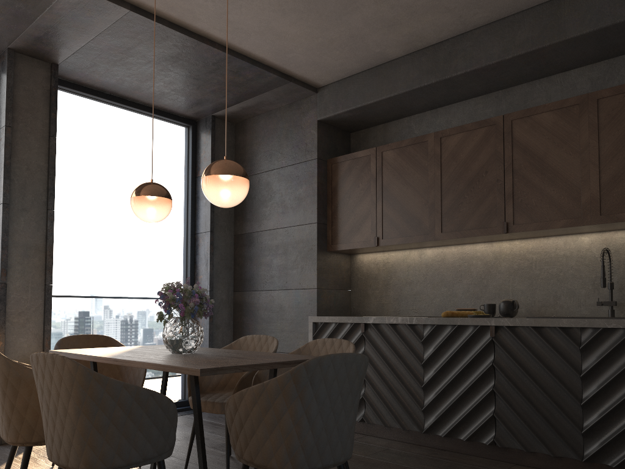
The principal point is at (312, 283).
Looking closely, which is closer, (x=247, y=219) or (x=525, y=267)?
(x=525, y=267)

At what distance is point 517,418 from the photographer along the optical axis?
3504 millimetres

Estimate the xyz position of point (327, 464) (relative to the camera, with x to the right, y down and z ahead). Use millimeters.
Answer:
(57, 692, 2067)

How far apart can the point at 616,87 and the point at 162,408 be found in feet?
10.8

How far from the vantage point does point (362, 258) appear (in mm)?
5160

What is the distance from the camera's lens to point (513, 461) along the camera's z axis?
3.54m

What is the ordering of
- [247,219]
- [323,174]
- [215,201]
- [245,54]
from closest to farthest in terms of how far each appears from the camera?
[215,201] → [245,54] → [323,174] → [247,219]

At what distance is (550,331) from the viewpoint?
3411 millimetres

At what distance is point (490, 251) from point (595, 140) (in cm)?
113

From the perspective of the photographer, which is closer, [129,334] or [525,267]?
[525,267]

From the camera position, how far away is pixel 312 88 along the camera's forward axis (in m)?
4.93

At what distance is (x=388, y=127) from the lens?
5013mm

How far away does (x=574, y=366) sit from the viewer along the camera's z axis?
3.29m

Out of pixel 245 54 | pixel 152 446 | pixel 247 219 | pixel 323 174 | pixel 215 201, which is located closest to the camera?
pixel 152 446

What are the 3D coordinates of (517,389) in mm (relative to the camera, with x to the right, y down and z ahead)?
(1335, 688, 3503)

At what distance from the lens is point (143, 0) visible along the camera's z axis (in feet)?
11.7

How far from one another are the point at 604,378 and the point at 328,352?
164cm

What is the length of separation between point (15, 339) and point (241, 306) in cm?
214

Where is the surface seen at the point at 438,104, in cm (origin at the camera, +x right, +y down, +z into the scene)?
(107, -152, 459)

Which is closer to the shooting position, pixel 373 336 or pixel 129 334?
pixel 373 336

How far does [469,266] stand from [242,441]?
9.44 ft

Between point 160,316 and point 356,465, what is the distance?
1.62m

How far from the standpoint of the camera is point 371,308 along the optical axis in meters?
5.06
